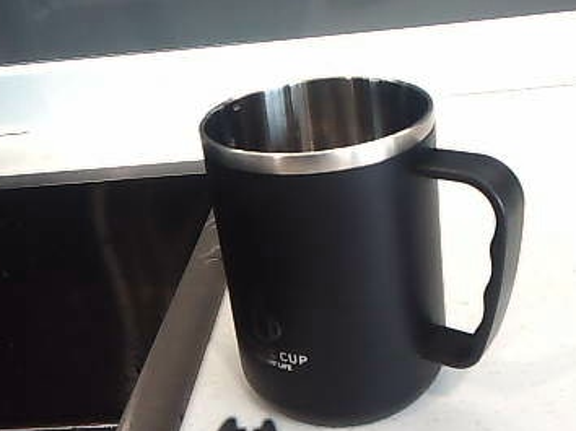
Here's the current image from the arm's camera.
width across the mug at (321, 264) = 10.6 cm.
